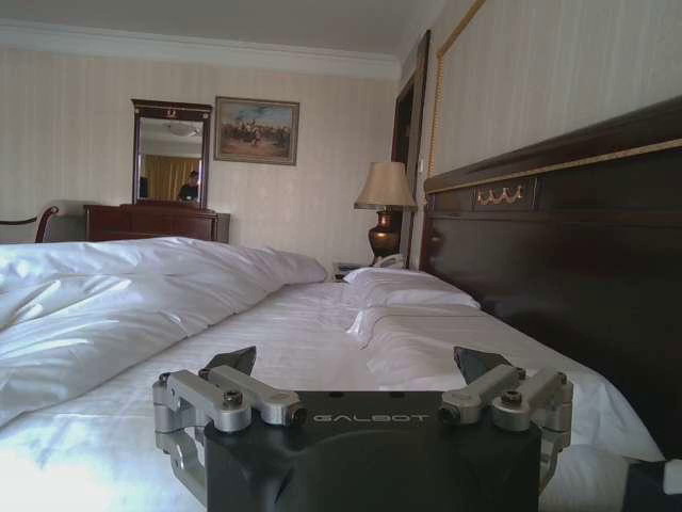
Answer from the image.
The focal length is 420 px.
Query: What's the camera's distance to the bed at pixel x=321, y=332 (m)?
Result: approx. 1.34 m
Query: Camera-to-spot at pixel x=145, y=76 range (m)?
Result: approx. 3.97 m
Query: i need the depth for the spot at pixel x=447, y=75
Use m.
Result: approx. 2.40 m
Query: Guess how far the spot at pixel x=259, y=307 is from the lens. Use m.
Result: approx. 1.61 m
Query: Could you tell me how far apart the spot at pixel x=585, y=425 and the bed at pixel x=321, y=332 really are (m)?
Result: approx. 0.80 m
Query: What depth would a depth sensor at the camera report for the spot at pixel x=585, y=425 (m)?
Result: approx. 0.69 m
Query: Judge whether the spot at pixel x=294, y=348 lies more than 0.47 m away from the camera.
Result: yes
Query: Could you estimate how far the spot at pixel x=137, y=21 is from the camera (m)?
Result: approx. 3.65 m
